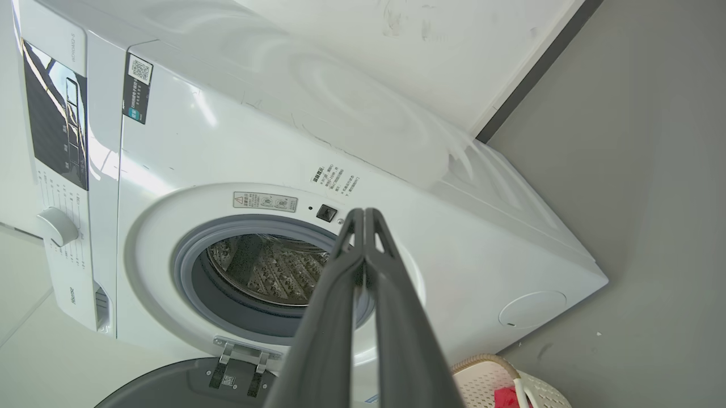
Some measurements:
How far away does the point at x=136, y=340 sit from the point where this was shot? 547 mm.
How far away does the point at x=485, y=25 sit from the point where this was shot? 744 mm.
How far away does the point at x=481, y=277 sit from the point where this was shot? 420 mm.
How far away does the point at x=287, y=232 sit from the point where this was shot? 389 mm.
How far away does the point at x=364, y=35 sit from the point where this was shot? 775 mm.
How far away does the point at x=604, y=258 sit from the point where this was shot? 476 mm.
